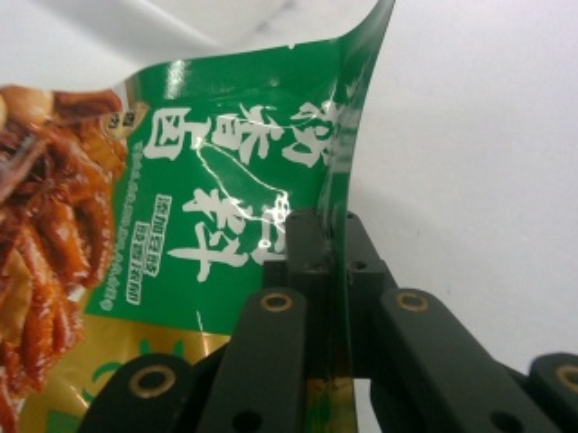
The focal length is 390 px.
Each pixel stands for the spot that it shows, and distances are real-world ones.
Q: how far between the spot at (293, 85) and the spot at (40, 186)
A: 11.4 cm.
Q: distance camera the spot at (205, 165)
A: 15.5 cm.
Q: Of the spot at (239, 262) and the spot at (27, 175), which one is farther from the camera?
A: The spot at (27, 175).
